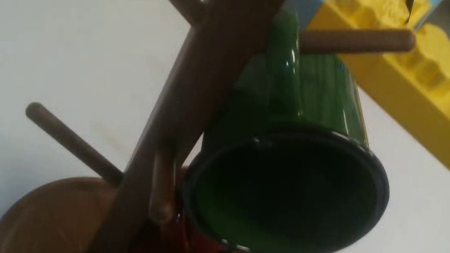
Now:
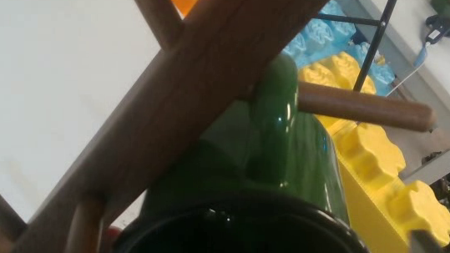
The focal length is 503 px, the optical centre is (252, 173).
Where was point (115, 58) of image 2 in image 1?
[168, 15]
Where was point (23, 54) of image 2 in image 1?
[90, 29]
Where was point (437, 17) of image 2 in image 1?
out of view
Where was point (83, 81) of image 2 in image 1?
[144, 43]
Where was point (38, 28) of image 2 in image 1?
[98, 2]
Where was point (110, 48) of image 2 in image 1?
[162, 6]
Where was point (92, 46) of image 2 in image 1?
[146, 8]
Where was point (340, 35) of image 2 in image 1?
out of view
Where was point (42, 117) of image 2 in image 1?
[116, 83]
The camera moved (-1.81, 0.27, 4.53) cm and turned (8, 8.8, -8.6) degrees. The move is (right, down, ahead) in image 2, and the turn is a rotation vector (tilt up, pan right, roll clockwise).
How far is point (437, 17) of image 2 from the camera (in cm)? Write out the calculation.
Match in image 1: out of view, so can't triangulate
Estimated depth ~ 124.0 cm
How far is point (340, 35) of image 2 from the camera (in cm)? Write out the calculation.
Match in image 1: out of view, so can't triangulate
Estimated depth ~ 101.1 cm
